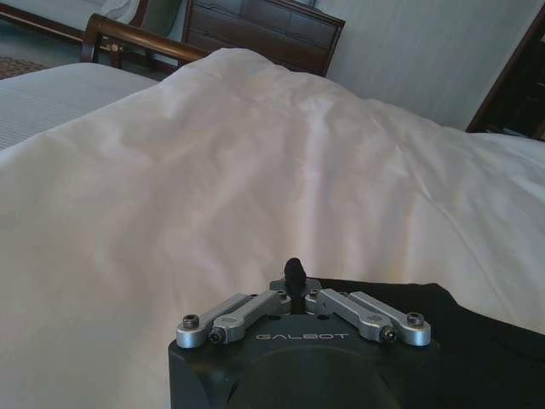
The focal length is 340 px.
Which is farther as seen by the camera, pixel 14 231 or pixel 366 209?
pixel 366 209

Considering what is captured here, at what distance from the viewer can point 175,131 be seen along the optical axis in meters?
0.395

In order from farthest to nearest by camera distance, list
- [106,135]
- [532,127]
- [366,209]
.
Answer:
[532,127], [366,209], [106,135]

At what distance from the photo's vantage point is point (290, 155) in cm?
47.3

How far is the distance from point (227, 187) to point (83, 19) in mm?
2655

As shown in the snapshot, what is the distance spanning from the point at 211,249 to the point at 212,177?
0.107m

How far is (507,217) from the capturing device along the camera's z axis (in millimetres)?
553

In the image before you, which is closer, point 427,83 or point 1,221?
point 1,221

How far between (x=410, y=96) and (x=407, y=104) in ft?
0.244

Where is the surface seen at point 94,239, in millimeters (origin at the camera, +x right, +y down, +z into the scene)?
(-115, 19, 214)

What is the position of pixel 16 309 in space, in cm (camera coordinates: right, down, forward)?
(-11.8, 4.6, 15.3)

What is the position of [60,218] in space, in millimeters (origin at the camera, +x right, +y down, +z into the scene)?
(-137, 6, 214)

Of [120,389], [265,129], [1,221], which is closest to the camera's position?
[120,389]

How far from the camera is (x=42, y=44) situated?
268.3 centimetres

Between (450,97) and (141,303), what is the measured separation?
3.655 metres

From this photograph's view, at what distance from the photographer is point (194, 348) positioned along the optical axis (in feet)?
0.418

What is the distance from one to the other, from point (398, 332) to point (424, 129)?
1016mm

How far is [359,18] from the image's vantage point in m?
2.904

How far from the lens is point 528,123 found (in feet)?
9.970

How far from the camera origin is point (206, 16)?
250.0 centimetres

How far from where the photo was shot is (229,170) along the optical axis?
1.222ft

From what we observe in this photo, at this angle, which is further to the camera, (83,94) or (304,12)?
(304,12)

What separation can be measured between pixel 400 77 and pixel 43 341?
137.24 inches
